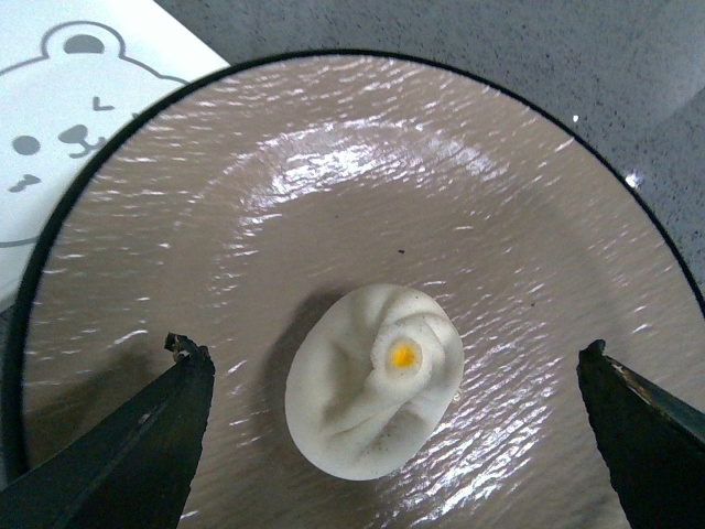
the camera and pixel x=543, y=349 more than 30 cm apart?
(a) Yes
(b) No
b
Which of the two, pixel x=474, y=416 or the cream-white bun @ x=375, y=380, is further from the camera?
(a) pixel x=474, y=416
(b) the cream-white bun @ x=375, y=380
a
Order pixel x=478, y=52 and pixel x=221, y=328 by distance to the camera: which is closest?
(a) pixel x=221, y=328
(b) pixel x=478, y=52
a
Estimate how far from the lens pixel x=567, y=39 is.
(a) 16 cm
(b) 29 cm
b
